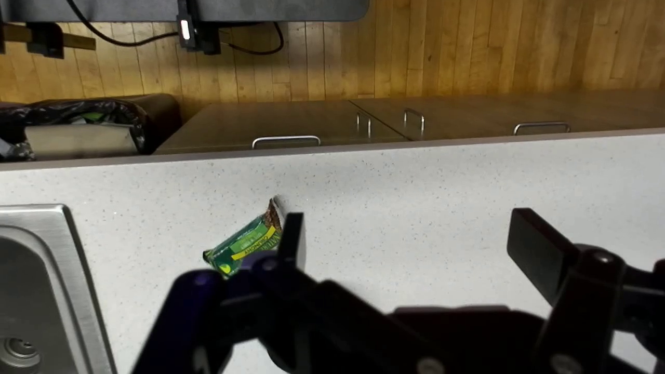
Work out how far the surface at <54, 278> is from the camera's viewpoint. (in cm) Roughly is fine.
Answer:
about 47 cm
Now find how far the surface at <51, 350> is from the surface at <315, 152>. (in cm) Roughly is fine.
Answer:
about 58 cm
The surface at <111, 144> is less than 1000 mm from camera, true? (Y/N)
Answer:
Y
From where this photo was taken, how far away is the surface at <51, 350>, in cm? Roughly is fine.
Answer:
about 64 cm
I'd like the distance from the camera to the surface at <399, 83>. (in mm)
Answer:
about 1306 mm
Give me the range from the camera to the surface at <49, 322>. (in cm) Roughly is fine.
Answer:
about 61 cm
